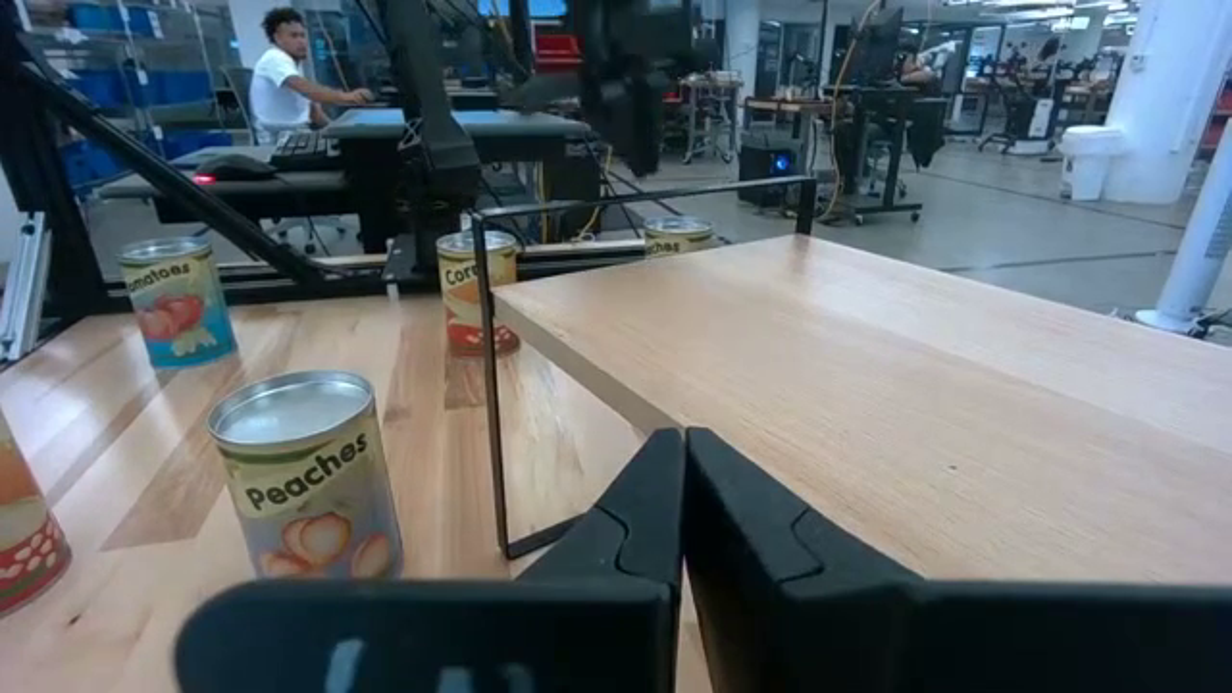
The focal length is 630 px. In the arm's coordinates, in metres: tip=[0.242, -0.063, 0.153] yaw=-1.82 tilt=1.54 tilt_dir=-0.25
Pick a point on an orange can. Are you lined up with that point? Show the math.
Orange can: at (35, 555)
Spot straight below the gripper: (681, 573)
Offset right in the picture ≈ -0.294 m
Offset up in the picture ≈ 0.145 m
Picture right, in the arm's axes = (cos(yaw), sin(yaw)) = (cos(-1.82), sin(-1.82)) = (-0.247, -0.969)
Picture up, in the arm's axes = (-sin(yaw), cos(yaw)) = (0.969, -0.247)
Move = offset right * picture right + offset up * picture up = -0.294 * (-0.247, -0.969) + 0.145 * (0.969, -0.247) = (0.213, 0.249) m
New position = tip + move = (0.242, -0.063) + (0.213, 0.249) = (0.455, 0.186) m
Distance to move = sqrt(0.213^2 + 0.249^2) = 0.328 m
Lined up (within 0.02 m)? 0.328 >= 0.02, so no
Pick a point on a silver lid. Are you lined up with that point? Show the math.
Silver lid: at (297, 405)
Spot straight below the gripper: (681, 573)
Offset right in the picture ≈ -0.156 m
Offset up in the picture ≈ 0.151 m
Picture right, in the arm's axes = (cos(yaw), sin(yaw)) = (cos(-1.82), sin(-1.82)) = (-0.247, -0.969)
Picture up, in the arm's axes = (-sin(yaw), cos(yaw)) = (0.969, -0.247)
Move = offset right * picture right + offset up * picture up = -0.156 * (-0.247, -0.969) + 0.151 * (0.969, -0.247) = (0.185, 0.114) m
New position = tip + move = (0.242, -0.063) + (0.185, 0.114) = (0.427, 0.051) m
Distance to move = sqrt(0.185^2 + 0.114^2) = 0.217 m
Lined up (within 0.02 m)? 0.217 >= 0.02, so no
